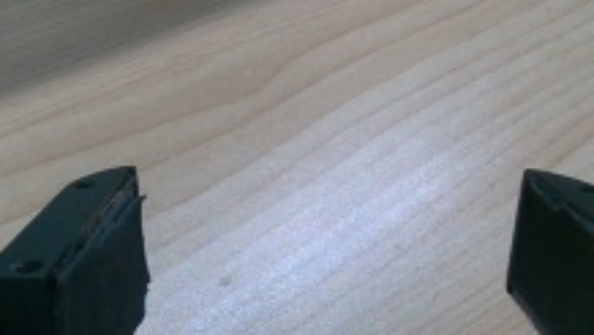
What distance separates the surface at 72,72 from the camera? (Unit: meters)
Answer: 0.175 meters.
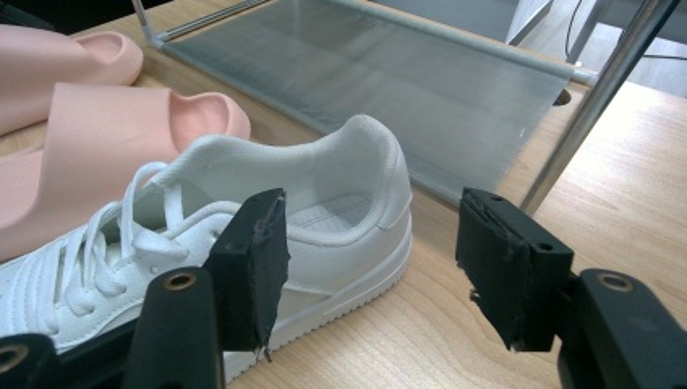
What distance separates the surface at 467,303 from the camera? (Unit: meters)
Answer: 0.226 meters.
